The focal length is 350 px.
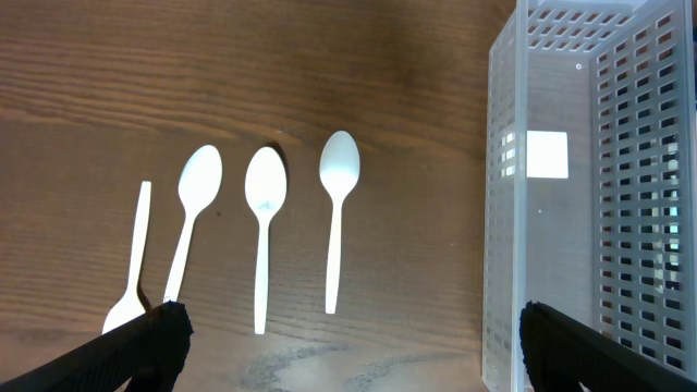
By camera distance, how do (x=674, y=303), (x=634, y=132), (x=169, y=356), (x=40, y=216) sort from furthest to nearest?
(x=40, y=216) → (x=634, y=132) → (x=674, y=303) → (x=169, y=356)

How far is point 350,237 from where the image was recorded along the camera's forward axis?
328 millimetres

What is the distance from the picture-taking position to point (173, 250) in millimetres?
323

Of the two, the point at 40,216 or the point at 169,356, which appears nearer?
the point at 169,356

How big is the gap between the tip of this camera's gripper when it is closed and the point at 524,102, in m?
0.226

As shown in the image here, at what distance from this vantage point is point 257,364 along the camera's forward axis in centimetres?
31.6

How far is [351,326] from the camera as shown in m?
0.321

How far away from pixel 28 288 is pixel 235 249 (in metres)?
0.189

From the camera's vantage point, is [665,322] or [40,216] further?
[40,216]

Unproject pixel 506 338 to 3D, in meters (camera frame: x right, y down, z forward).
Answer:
(0.114, 0.103, 0.257)

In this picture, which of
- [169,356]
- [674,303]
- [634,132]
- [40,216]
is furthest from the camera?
[40,216]

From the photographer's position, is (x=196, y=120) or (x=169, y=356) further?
(x=196, y=120)

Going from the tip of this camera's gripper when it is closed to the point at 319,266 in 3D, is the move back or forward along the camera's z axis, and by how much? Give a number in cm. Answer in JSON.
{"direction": "forward", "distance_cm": 23.0}

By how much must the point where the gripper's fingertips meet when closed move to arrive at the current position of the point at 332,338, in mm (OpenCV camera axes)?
(-16, 94, 224)

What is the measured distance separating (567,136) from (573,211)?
0.238 ft

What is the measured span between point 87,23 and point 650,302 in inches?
21.88

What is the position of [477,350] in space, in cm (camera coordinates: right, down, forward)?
(11.5, 14.0, 32.1)

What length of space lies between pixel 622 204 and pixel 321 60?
0.299m

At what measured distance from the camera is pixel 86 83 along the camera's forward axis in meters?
0.336

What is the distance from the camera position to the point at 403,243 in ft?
1.079

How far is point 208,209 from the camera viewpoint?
32.8cm

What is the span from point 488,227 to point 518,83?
12.9 centimetres

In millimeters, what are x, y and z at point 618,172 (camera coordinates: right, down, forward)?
(235, -21, 308)

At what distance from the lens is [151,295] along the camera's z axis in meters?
0.319

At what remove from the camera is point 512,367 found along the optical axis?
23.7 cm

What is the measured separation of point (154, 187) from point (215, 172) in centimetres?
5.9

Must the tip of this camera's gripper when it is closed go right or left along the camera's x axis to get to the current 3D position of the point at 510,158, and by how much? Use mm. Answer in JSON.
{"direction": "right", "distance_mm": 120}
